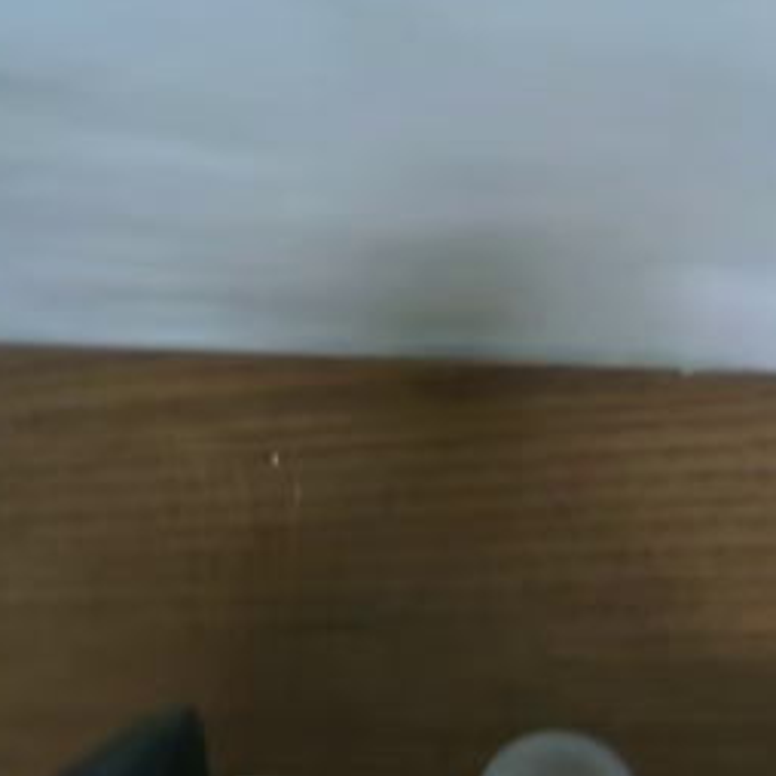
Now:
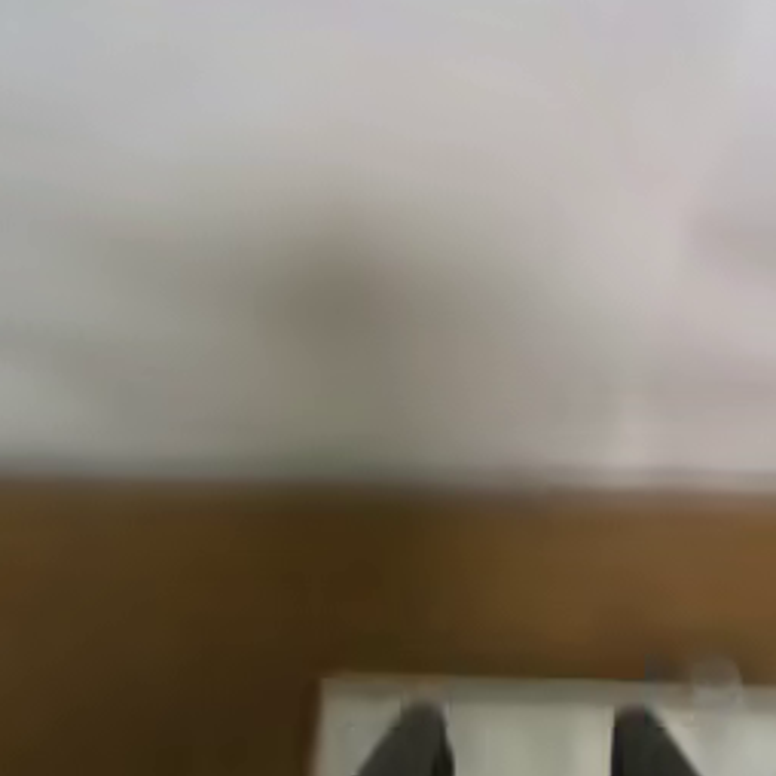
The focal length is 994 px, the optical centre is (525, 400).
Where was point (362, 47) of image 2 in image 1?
out of view
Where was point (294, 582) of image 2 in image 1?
[268, 518]
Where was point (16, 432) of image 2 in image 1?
out of view
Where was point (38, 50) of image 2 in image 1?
out of view
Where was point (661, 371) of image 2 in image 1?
out of view
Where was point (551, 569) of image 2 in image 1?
[707, 505]
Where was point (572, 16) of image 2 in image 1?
out of view
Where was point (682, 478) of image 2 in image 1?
out of view
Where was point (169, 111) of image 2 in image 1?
out of view
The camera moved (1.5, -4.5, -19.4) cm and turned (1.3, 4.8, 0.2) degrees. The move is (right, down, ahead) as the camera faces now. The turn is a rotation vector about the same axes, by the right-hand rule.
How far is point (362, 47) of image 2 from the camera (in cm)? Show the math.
In image 1: out of view, so can't triangulate
Depth ≈ 30.5 cm
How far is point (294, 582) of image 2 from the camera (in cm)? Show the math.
In image 1: (268, 518)
Lens distortion: small
Corrected for the turn = (268, 518) rotated by (-1.3, -4.8, -0.2) degrees = (177, 545)
Shift in x = 177 - 294 = -117 px
Pixels from centre = 177 - 525 = -348 px
Depth = (focal length * move right - pixels from centre * move ahead) / shift = (994 * 1.5 - (-348) * (-19.4)) / (-117) = (1491 - 6751.2) / (-117) = -5260.2 / (-117) = 45.0 cm
